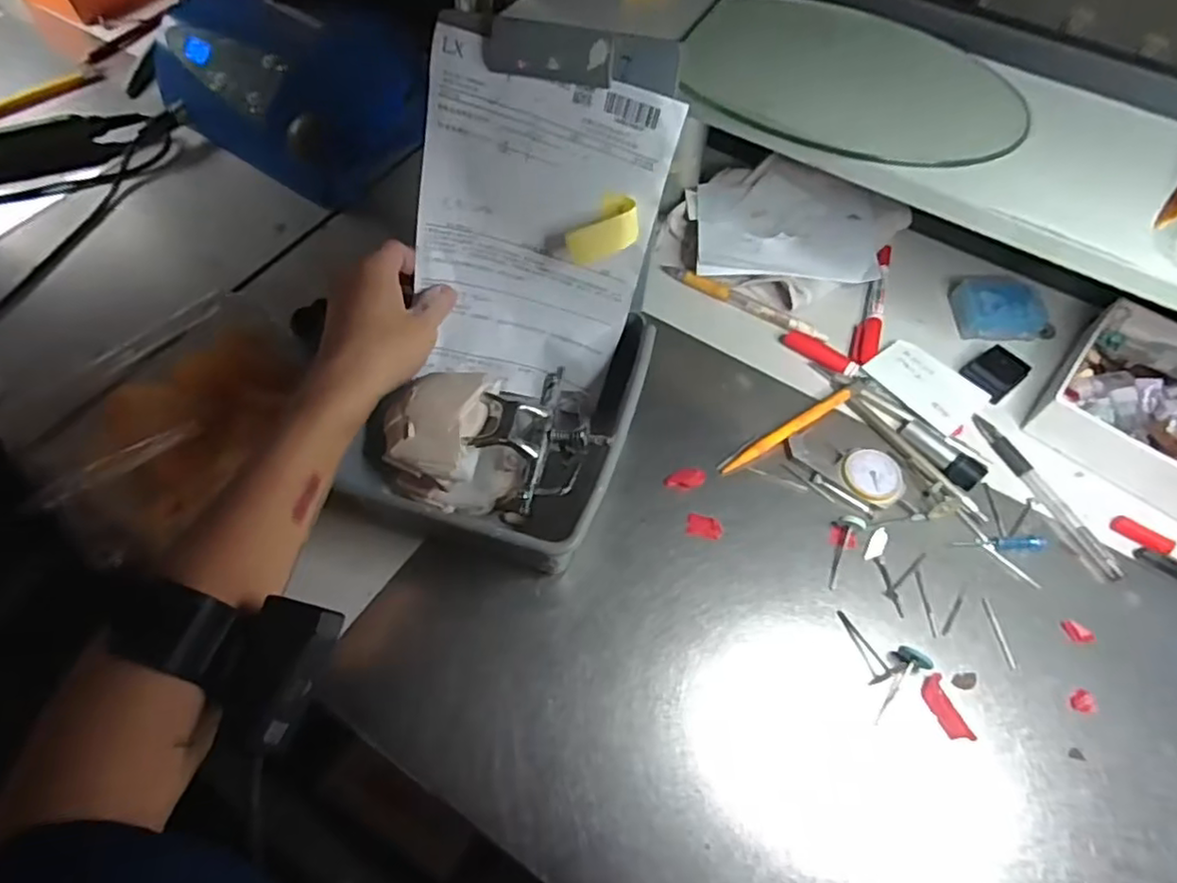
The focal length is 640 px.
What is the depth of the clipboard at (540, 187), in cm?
39.7
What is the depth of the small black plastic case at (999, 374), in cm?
47.8
